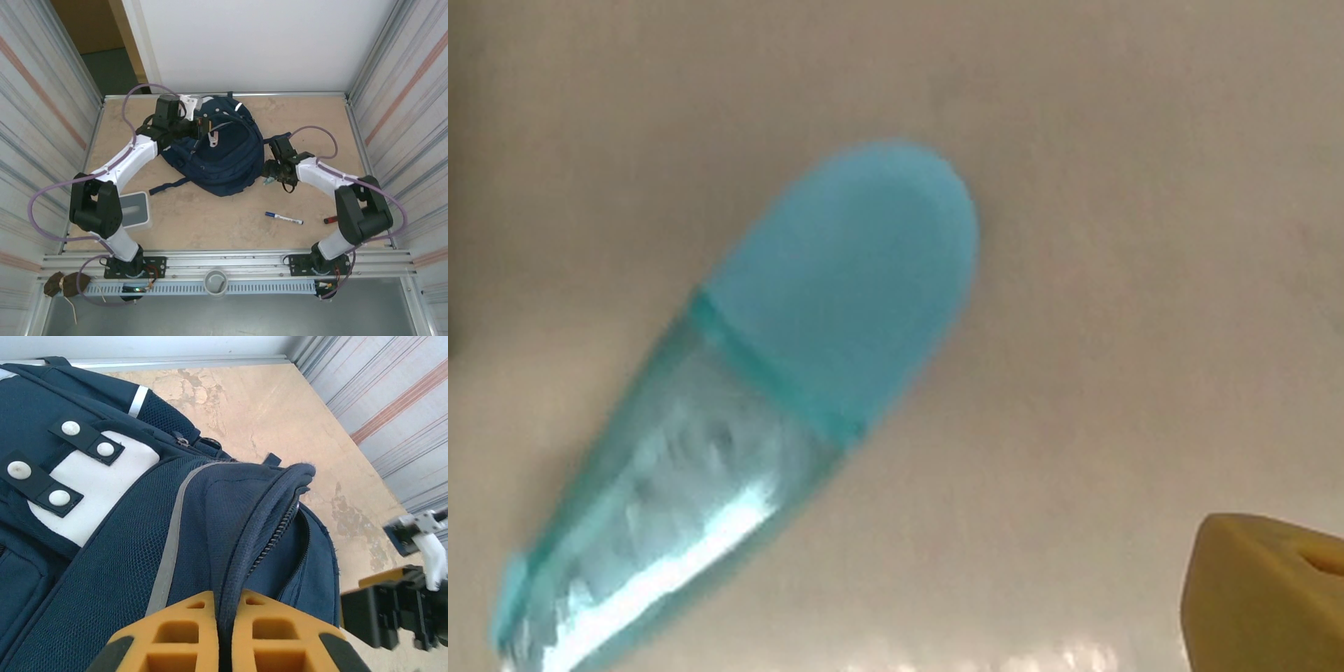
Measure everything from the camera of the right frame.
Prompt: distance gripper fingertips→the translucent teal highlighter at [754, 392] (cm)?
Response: 2.8 centimetres.

